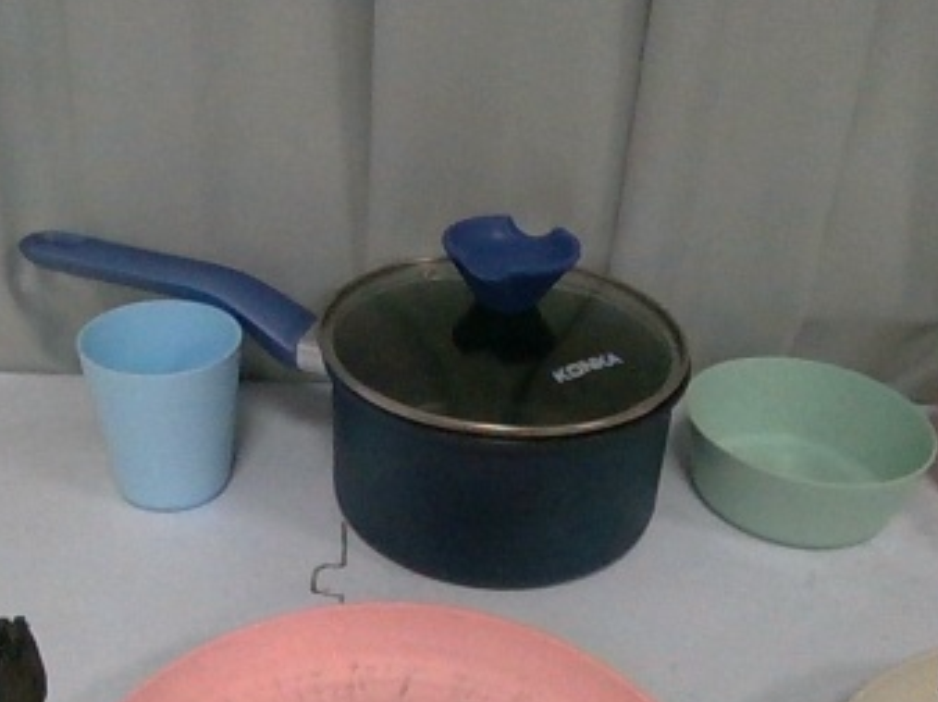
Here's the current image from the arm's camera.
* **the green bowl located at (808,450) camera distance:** 59 cm
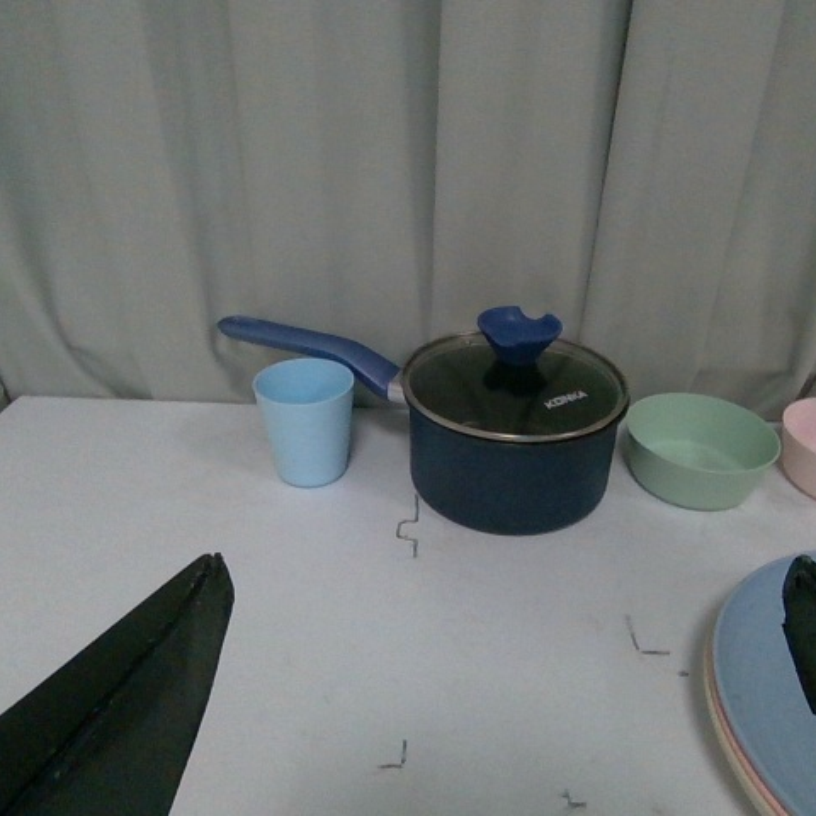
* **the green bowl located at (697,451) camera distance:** 59 cm
